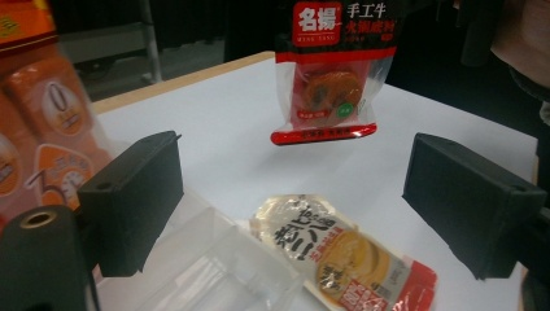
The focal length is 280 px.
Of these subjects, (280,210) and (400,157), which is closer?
(280,210)

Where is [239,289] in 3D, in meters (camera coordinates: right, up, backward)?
(-0.027, -0.106, -0.220)

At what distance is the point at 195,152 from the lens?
1.157 feet

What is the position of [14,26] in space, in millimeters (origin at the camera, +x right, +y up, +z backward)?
(-158, 78, -171)

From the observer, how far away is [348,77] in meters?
0.248

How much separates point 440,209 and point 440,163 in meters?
0.013

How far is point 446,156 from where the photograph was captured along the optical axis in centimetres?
7.1

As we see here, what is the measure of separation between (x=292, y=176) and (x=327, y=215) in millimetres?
71

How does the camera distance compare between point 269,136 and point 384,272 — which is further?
point 269,136

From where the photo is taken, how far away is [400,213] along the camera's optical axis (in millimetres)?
306

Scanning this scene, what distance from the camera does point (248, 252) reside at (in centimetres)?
20.9

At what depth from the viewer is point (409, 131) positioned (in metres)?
0.444

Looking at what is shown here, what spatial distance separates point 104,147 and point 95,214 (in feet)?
0.640

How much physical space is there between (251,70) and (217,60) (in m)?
1.809

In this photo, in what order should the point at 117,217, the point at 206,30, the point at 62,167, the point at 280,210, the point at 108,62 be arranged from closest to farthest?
1. the point at 117,217
2. the point at 62,167
3. the point at 280,210
4. the point at 108,62
5. the point at 206,30

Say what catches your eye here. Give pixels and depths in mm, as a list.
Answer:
- tray [208, 272]: 217 mm
- hanging packet [327, 71]: 241 mm
- pouch [340, 255]: 237 mm

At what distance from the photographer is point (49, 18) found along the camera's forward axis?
20.1cm

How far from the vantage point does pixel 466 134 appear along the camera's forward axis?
457mm
